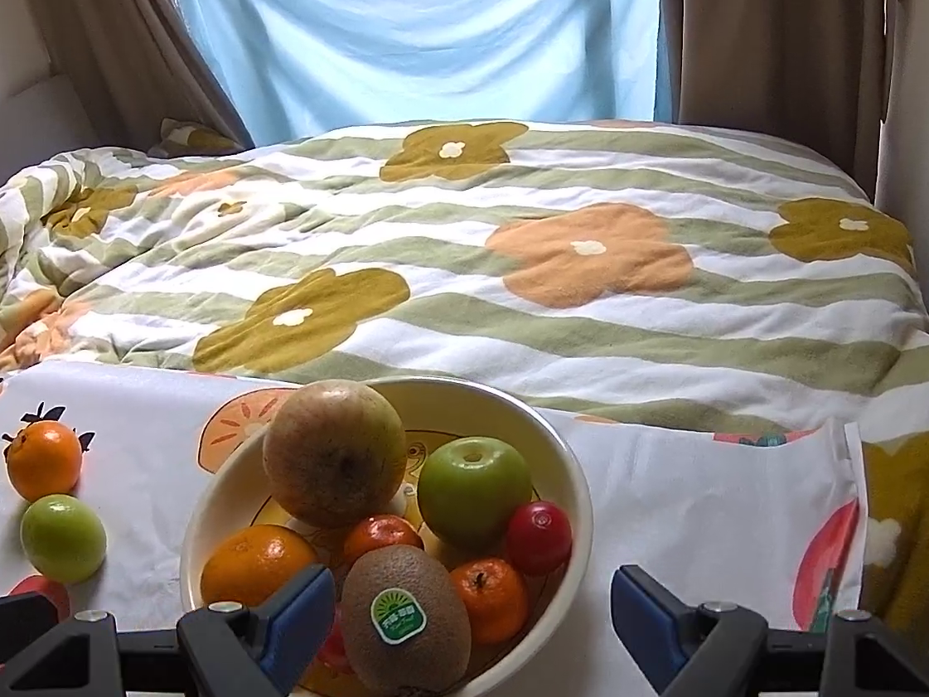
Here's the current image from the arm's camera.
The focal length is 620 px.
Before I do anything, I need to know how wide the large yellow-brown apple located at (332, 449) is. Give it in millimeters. Around 69 millimeters.
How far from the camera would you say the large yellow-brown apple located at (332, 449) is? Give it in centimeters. Around 28.1 centimeters.
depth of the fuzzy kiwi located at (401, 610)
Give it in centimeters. Around 22.1 centimeters.
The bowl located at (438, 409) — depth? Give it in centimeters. Around 35.1 centimeters.
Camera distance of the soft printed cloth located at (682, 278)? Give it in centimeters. Around 75.5 centimeters.
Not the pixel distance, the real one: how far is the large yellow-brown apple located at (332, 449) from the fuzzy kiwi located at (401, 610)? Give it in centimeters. Around 9.1 centimeters.
